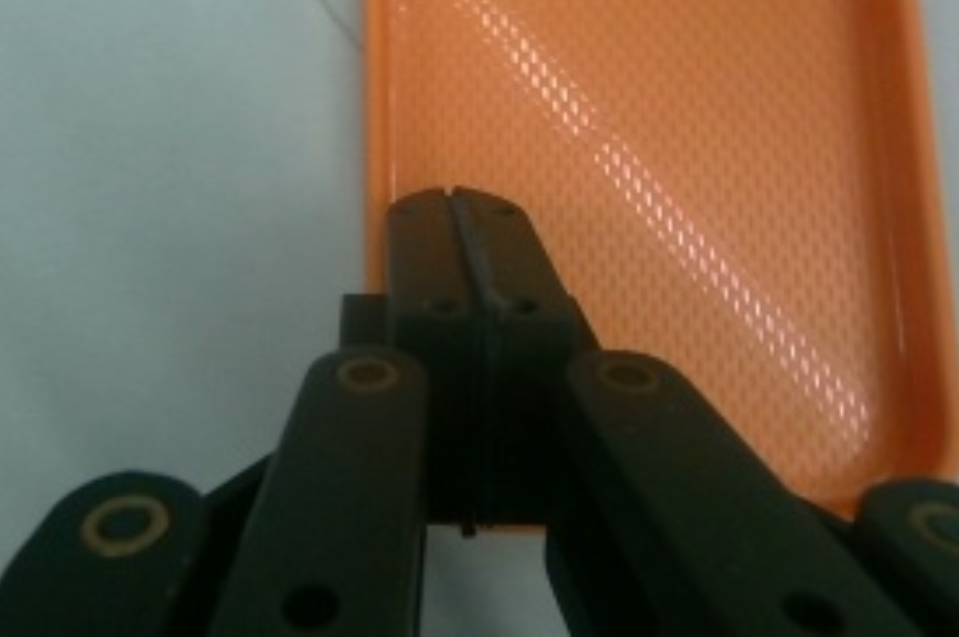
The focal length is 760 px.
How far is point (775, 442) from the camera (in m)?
0.088
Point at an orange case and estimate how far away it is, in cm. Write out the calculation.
Location: (645, 40)
Opposite edges: (367, 158), (931, 148)
Span in the image = √((931 − 367)² + (158 − 148)²) = 564 px
Physical span ≈ 8.1 cm
Distance from the camera = focal length × physical span ÷ span in the image = 760 × 8.1 ÷ 564 = 10.9 cm
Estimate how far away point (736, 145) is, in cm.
10.3
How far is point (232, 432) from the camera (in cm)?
11.6
